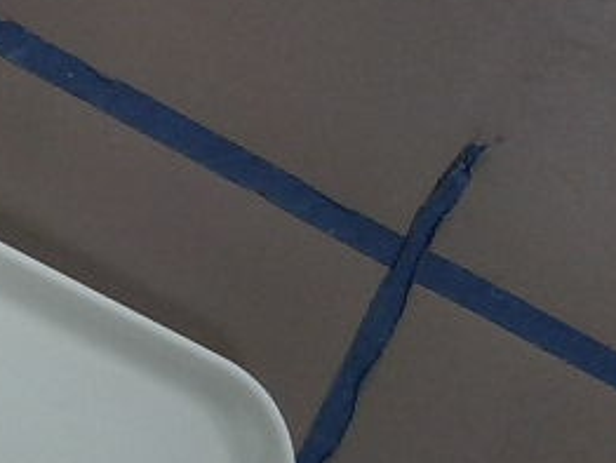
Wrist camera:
> Give the depth of point (412, 146) relative to the camera. Roughly is fine.
32 cm
> Depth reading at point (248, 1)? Roughly is fine.
31 cm
> Where along the depth axis is point (509, 252), counting from the camera? Roughly is fine.
33 cm
> How far away does point (146, 424) sit from the point where this was shot? Roughly is fine.
29 cm
> How far away does point (565, 29) sit from the point where this was shot? Roughly is fine.
33 cm
> Find the depth of point (360, 245). Roughly is fine.
31 cm
